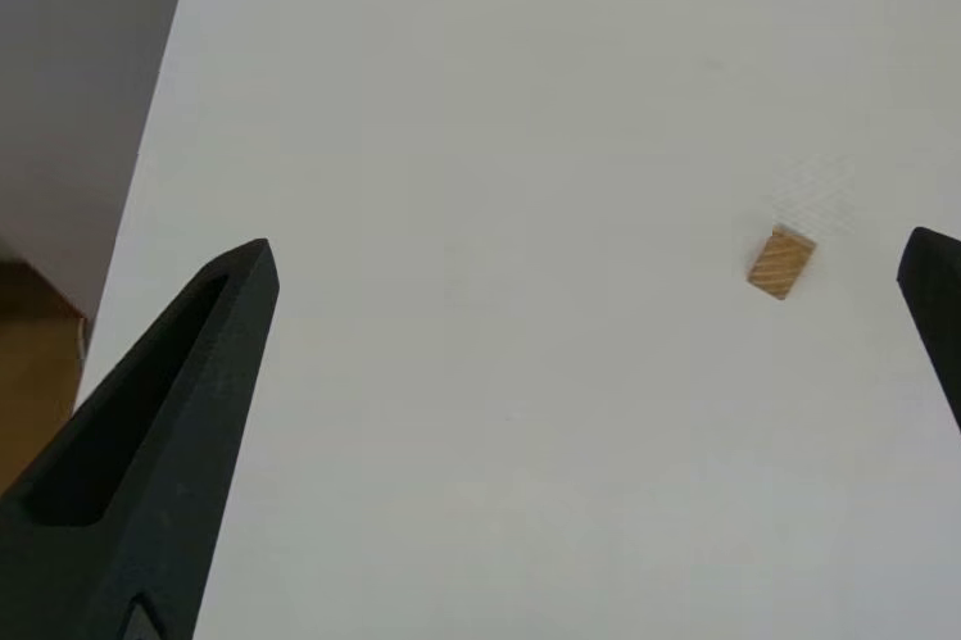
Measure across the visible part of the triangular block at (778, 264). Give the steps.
Actual size ≈ 3.8 cm
Edges: (763, 290), (797, 233)
Size in pixels = √((797 - 763)² + (290 - 233)²) = 66 px
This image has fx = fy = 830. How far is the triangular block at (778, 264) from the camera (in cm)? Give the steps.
Depth = focal length · actual size / size in pixels = 830 · 3.8 / 66 = 47.8 cm
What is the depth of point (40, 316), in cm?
129.3
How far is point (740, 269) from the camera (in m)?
0.492
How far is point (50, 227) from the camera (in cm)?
103.4
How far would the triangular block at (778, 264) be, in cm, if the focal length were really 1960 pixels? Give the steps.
Depth = focal length · actual size / size in pixels = 1960 · 3.8 / 66 = 112.8 cm
